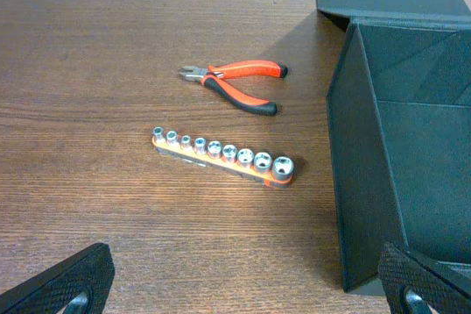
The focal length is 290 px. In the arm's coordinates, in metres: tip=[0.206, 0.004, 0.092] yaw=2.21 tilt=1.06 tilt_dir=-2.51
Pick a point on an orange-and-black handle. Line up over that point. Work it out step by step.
Orange-and-black handle: pixel (258, 106)
Going straight down, the gripper lands at: (245, 302)
Error right in the picture ≈ 0.011 m
Error up in the picture ≈ 0.162 m
Picture right, in the arm's axes = (cos(yaw), sin(yaw)) = (cos(2.21), sin(2.21)) = (-0.597, 0.803)
Picture up, in the arm's axes = (-sin(yaw), cos(yaw)) = (-0.803, -0.597)
Move = error right · picture right + error up · picture up = 0.011 · (-0.597, 0.803) + 0.162 · (-0.803, -0.597) = (-0.137, -0.088) m
Target = tip + move = (0.206, 0.004) + (-0.137, -0.088) = (0.069, -0.084) m
Distance to move = √((-0.137)² + (-0.088)²) = 0.163 m
Lined up before the move (within 0.02 m)? 0.163 ≥ 0.02, so no
